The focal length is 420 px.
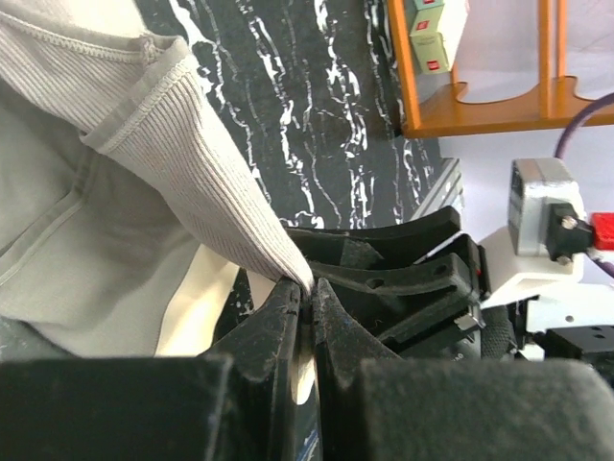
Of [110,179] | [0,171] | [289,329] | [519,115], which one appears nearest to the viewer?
[289,329]

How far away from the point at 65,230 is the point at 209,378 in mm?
194

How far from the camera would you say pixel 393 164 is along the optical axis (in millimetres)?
491

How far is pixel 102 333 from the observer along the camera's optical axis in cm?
20.8

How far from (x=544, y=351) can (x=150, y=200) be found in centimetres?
26.1

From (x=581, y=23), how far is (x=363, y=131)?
317 millimetres

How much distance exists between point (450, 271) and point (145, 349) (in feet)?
0.549

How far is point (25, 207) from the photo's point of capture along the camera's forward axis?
182 mm

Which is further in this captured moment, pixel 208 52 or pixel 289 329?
pixel 208 52

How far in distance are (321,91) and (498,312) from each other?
23.2 cm

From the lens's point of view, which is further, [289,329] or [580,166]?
[580,166]

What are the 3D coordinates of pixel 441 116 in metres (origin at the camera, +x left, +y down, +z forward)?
(-0.160, -0.134, 0.489)

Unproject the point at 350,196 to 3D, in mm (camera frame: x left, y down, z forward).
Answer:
(-43, -34, 411)

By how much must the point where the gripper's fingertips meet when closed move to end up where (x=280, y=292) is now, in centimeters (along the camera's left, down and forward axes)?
(0.7, -0.1, -2.8)

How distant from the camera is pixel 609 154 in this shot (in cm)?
55.8

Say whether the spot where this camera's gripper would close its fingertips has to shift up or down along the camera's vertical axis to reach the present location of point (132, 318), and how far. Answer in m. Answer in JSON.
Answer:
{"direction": "down", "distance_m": 0.028}

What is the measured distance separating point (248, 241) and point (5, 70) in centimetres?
10.7

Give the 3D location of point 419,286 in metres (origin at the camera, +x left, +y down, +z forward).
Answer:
(-0.054, 0.027, 0.199)

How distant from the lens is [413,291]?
200 millimetres

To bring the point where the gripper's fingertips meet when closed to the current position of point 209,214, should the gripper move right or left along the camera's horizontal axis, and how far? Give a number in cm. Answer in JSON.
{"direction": "left", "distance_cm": 3.1}

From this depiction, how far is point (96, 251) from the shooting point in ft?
0.679

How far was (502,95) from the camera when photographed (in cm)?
58.7

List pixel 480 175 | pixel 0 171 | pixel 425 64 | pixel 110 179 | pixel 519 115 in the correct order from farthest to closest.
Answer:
pixel 480 175 → pixel 425 64 → pixel 519 115 → pixel 110 179 → pixel 0 171

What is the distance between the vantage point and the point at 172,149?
12.7cm

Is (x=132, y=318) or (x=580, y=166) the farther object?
(x=580, y=166)

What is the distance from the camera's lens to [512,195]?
0.692ft

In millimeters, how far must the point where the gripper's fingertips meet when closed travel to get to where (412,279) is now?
76
